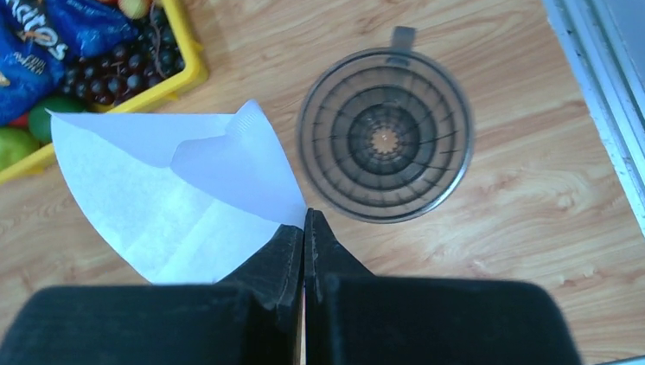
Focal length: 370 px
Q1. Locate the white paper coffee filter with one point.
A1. (175, 190)

